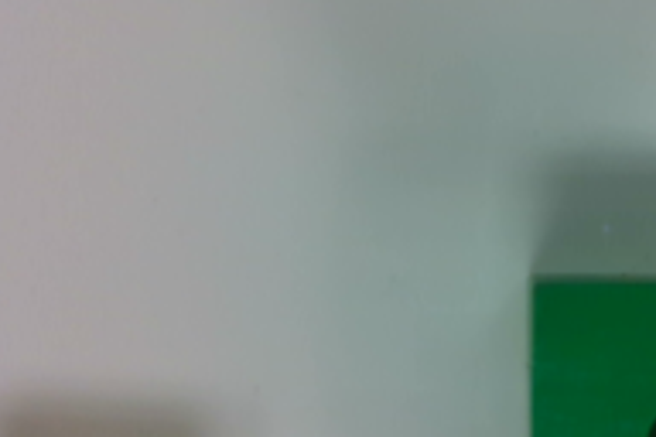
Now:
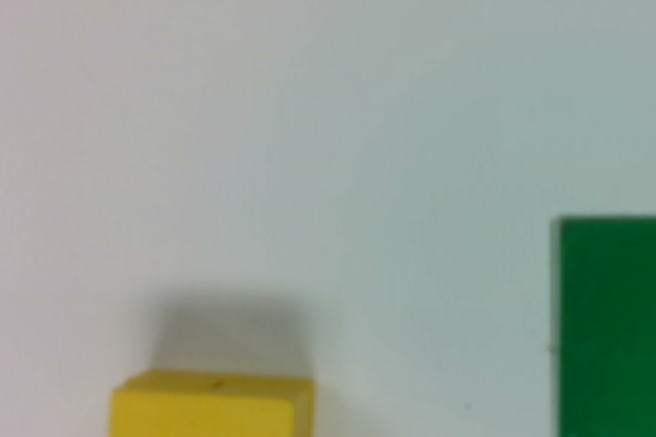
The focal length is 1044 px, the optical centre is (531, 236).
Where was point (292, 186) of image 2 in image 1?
[189, 245]
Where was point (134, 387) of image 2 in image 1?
out of view
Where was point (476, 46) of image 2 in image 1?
[455, 44]
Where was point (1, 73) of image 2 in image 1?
out of view
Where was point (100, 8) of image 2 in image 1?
out of view
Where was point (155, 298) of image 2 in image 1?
out of view
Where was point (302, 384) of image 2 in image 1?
out of view
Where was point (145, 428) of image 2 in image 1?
out of view
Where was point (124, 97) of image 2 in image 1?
out of view
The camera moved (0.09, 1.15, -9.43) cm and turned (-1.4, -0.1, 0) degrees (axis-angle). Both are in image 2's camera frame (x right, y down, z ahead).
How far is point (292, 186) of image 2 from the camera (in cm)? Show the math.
In image 1: (189, 245)
Lens distortion: small
With the camera's turn undone = (189, 245) rotated by (1.4, 0.1, 0) degrees = (191, 219)
Disparity in x = 191 - 292 = -101 px
Pixels from centre = 191 - 531 = -340 px
Depth = (focal length · move right - pixels from centre · move ahead) / disparity = (1044 · 0.09 - (-340) · (-9.43)) / (-101) = (93.96 - 3206.2) / (-101) = -3112.24 / (-101) = 30.8 cm
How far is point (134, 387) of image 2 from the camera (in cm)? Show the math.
In image 1: out of view, so can't triangulate
Depth ≈ 29.2 cm
